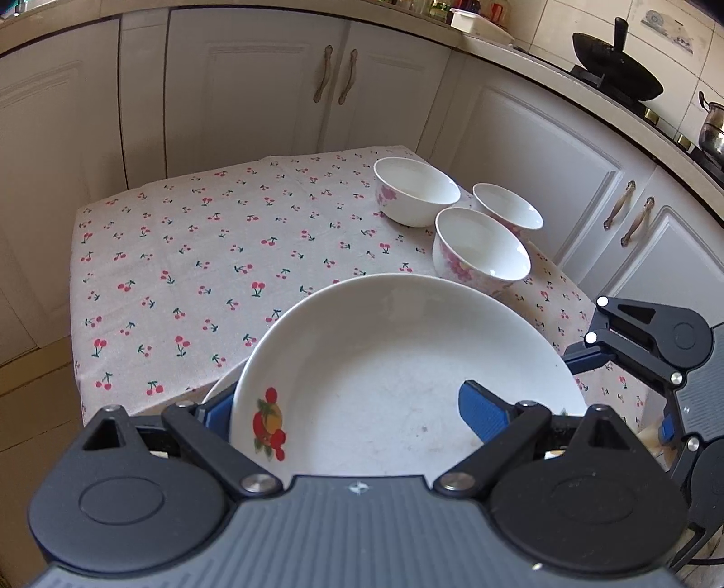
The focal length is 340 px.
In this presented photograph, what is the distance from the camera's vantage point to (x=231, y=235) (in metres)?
0.32

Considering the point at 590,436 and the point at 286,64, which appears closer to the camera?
the point at 590,436

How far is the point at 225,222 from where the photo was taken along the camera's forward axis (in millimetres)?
335

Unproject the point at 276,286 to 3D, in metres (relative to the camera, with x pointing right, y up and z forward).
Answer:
(-0.073, 0.015, 0.293)

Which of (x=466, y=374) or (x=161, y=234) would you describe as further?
(x=161, y=234)

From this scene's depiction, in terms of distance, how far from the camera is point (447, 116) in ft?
2.81

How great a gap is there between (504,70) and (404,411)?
896 mm

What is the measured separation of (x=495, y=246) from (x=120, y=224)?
420 millimetres

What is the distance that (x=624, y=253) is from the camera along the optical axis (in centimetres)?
60.0

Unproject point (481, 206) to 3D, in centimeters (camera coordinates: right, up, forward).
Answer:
(15.3, 12.2, 39.0)

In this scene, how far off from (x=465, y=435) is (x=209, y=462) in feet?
0.41

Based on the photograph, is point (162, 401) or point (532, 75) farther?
point (532, 75)

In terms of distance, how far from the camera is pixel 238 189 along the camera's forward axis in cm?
38.0

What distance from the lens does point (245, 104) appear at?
56.4 cm

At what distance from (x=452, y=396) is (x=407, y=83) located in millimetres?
875

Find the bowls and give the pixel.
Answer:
[416,190]

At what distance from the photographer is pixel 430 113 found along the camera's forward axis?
893 millimetres

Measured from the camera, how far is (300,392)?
14.4 centimetres
